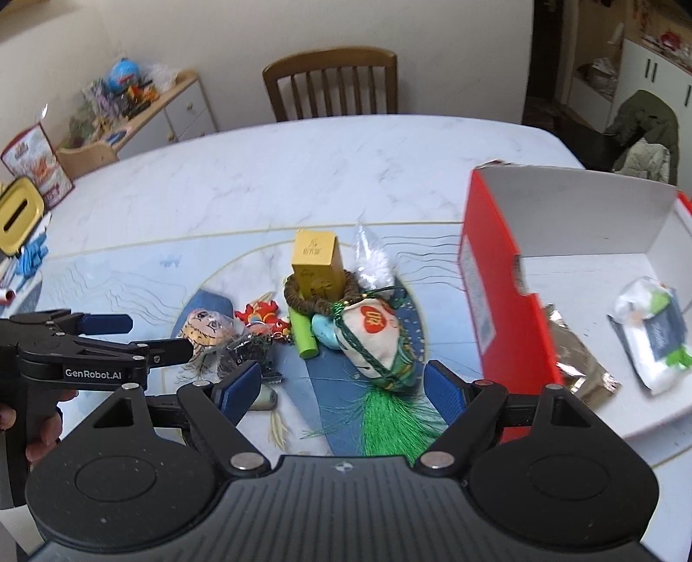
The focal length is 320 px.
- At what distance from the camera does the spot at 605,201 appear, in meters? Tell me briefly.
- About 0.233 m.
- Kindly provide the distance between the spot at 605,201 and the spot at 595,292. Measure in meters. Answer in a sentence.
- My estimate is 0.094 m.
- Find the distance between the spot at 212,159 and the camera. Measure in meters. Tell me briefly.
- Estimated at 0.510 m.
